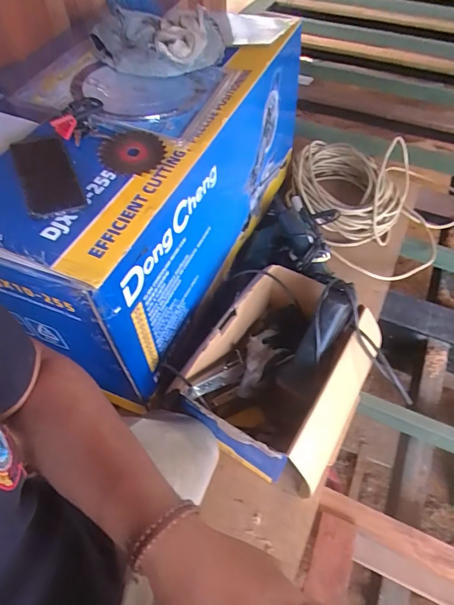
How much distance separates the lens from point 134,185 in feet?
1.894

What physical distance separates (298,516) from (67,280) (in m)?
0.579

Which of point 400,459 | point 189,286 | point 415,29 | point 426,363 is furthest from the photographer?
point 415,29

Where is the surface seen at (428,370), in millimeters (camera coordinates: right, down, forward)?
(501, 167, 983)

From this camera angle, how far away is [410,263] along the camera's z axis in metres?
1.145

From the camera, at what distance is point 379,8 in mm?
2036

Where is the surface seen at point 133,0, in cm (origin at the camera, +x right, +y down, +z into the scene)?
(-26.8, -86.9, 113.5)

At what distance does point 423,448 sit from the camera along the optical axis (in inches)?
33.95

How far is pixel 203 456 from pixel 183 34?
0.780 meters

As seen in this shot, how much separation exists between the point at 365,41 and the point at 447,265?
137.7 cm

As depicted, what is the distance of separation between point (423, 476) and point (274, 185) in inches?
32.24

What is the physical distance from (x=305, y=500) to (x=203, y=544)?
51.8cm

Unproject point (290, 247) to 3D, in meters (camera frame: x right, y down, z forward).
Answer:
(0.157, -0.136, 0.979)

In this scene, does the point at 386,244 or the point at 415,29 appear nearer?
the point at 386,244

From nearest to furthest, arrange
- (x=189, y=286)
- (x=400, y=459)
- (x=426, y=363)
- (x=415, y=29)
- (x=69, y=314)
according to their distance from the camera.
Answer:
(x=69, y=314)
(x=189, y=286)
(x=400, y=459)
(x=426, y=363)
(x=415, y=29)

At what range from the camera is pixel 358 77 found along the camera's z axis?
183.9 centimetres

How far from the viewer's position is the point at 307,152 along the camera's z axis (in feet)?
4.109

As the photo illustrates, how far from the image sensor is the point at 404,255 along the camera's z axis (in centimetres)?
115.0

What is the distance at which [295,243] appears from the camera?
37.46 inches

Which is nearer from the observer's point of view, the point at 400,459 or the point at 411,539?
the point at 411,539

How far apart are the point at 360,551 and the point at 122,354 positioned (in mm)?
537

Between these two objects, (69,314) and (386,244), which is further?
(386,244)

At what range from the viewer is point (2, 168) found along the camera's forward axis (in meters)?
0.563
